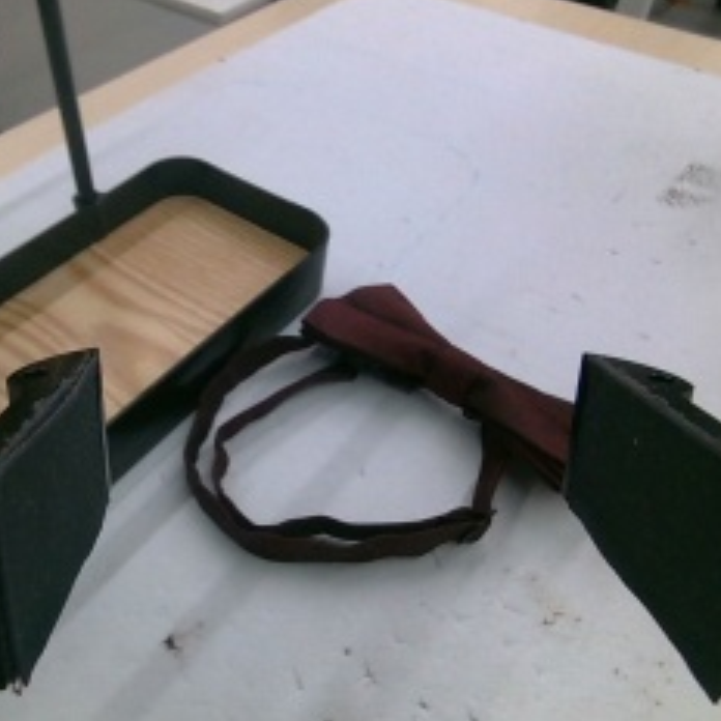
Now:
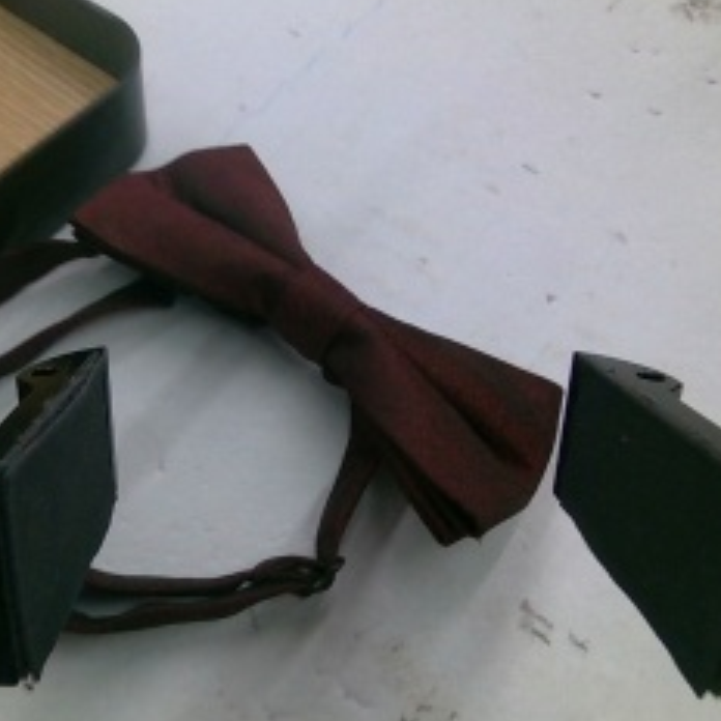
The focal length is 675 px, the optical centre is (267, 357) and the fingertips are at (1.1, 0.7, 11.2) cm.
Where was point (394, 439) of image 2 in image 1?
[521, 434]
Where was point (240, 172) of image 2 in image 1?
[392, 297]
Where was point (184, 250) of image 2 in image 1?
[372, 336]
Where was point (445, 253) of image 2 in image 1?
[528, 347]
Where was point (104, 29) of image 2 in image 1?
[299, 217]
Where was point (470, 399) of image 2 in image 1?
[562, 422]
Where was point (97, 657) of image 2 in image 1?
[338, 579]
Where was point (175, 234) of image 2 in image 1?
[365, 328]
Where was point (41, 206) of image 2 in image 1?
[263, 322]
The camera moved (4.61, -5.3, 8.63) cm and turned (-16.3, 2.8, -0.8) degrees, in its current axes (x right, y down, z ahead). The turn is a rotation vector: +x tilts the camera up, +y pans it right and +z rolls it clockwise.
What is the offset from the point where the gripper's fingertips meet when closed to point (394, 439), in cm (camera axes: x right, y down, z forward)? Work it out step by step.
In image 1: (521, 434)
Lens distortion: small
Without the rotation = (521, 434) rotated by (16.3, -2.8, 0.8) degrees = (486, 244)
Parallax in y = 244 − 439 = -195 px
Pixels from centre = 244 − 357 = -113 px
Depth = (focal length × move down − pixels from centre × move ahead) / parallax = (675 × (-5.3) − (-113) × 8.63) / (-195) = (-3577.5 − (-975.19)) / (-195) = -2602.31 / (-195) = 13.3 cm
Right of the camera = (x − centre x) × depth / focal length = (394 − 267) × 13.3 / 675 = 2.5 cm
Down from the camera = (y − centre y) × depth / focal length = (439 − 357) × 13.3 / 675 = 1.6 cm
From the fingertips = (right, down, depth) − fingertips = (2.5, 1.6, 13.3) − (1.1, 0.7, 11.2) = (1.4, 0.9, 2.1) cm
If I closed now, would that point be between the fingertips? no
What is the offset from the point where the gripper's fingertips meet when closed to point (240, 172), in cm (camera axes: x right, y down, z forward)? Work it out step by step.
In image 1: (392, 297)
Lens distortion: small
Without the rotation = (392, 297) rotated by (16.3, -2.8, 0.8) degrees = (368, 96)
Parallax in x = 368 − 240 = 128 px
Pixels from centre = 368 − 267 = 101 px
Depth = (focal length × move right − pixels from centre × move ahead) / parallax = (675 × 4.61 − 101 × 8.63) / 128 = (3111.75 − 871.63) / 128 = 2240.12 / 128 = 17.5 cm
Right of the camera = (x − centre x) × depth / focal length = (240 − 267) × 17.5 / 675 = -0.7 cm
Down from the camera = (y − centre y) × depth / focal length = (172 − 357) × 17.5 / 675 = -4.8 cm
From the fingertips = (right, down, depth) − fingertips = (-0.7, -4.8, 17.5) − (1.1, 0.7, 11.2) = (-1.8, -5.5, 6.3) cm
If I closed now, would that point be between the fingertips? no
